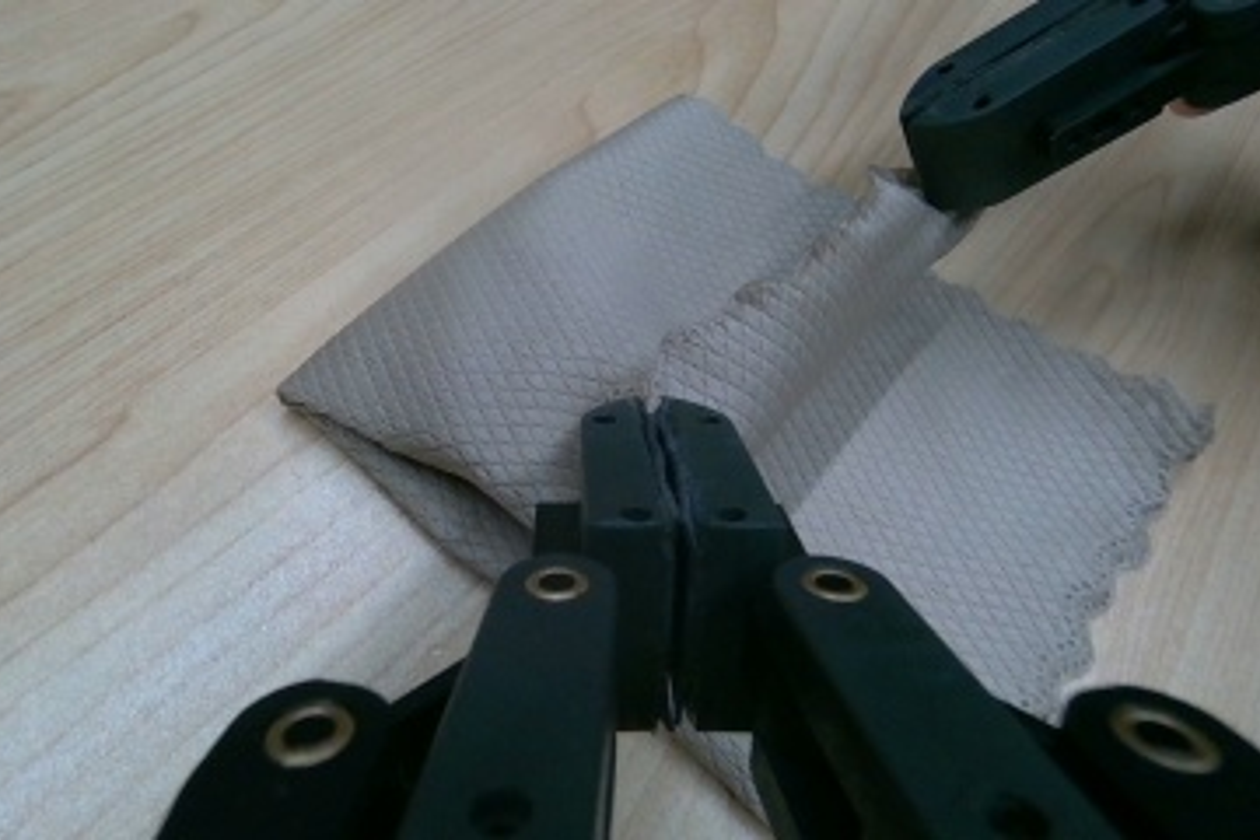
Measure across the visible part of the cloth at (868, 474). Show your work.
True size ~ 14.1 cm
Edges: (451, 249), (1103, 602)
Size in the image = sqrt((1103 - 451)**2 + (602 - 249)**2) = 741 px
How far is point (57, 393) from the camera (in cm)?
14.1
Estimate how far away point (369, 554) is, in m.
0.13
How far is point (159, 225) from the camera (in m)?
0.17
